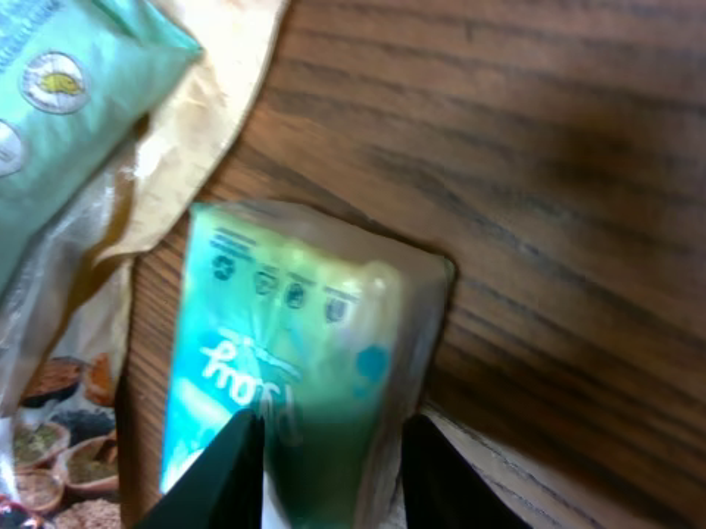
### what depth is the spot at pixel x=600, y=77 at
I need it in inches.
3.3

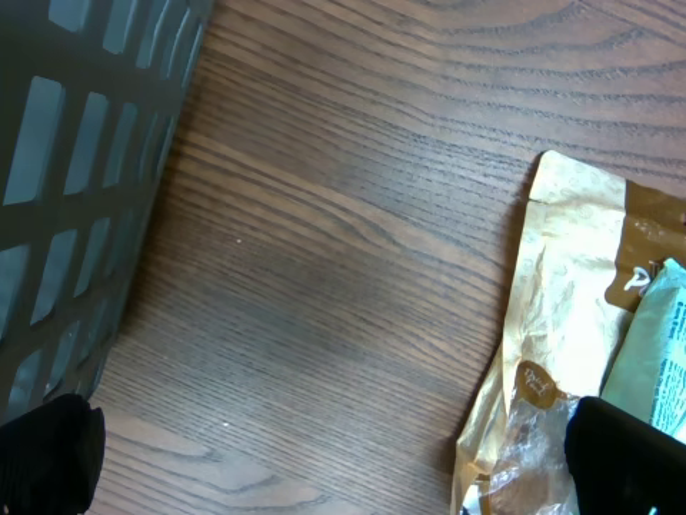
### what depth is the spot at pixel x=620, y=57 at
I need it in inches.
8.9

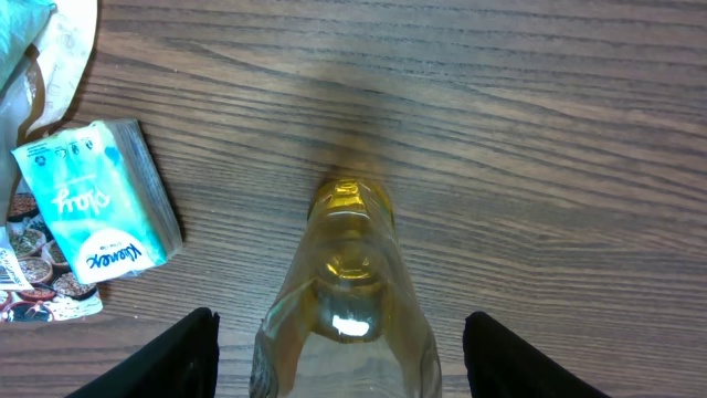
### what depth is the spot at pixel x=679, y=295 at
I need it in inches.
8.2

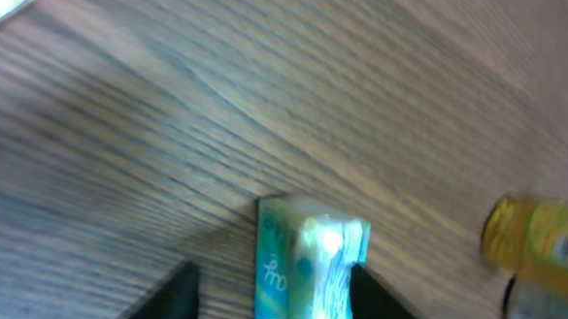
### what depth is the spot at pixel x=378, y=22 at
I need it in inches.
7.0

